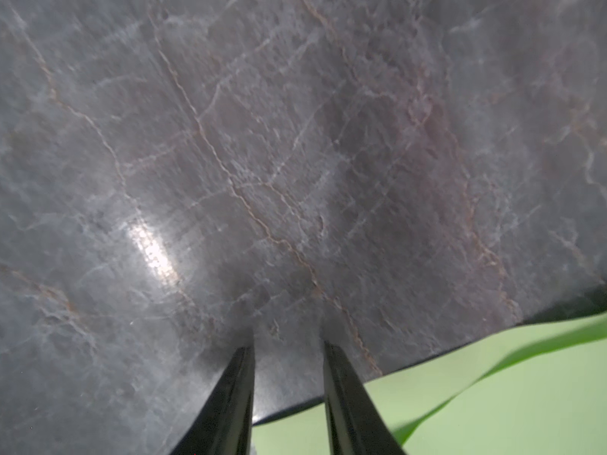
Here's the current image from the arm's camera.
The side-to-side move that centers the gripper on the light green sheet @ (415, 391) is 5.5cm right.
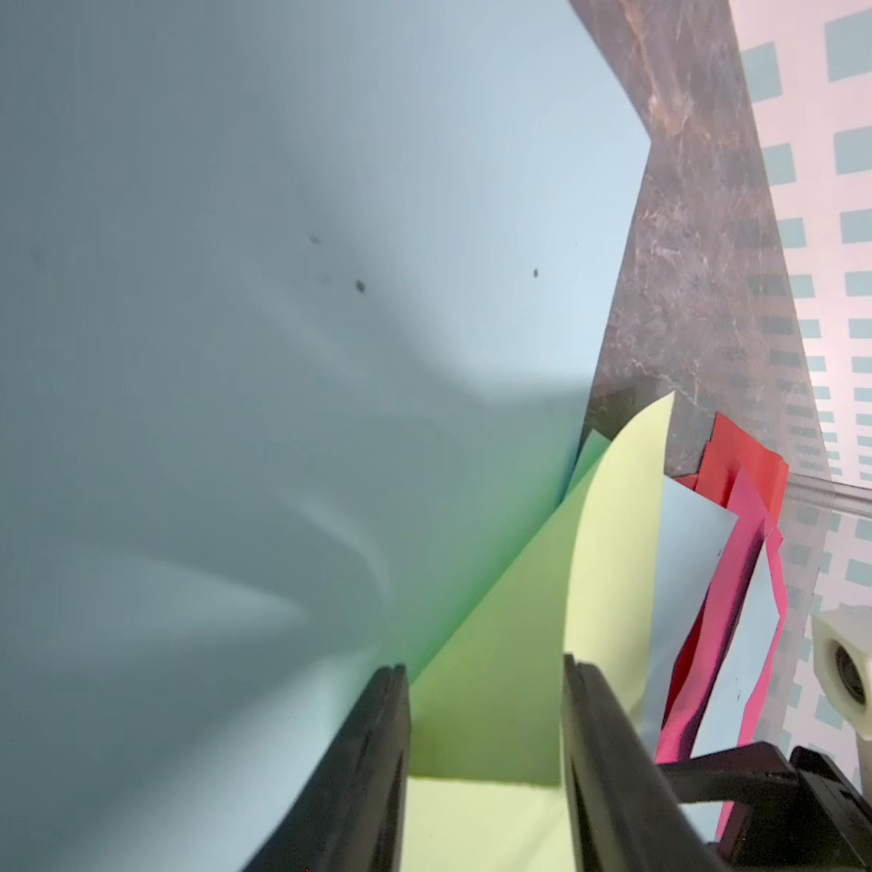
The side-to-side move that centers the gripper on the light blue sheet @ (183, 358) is 4.4cm left.
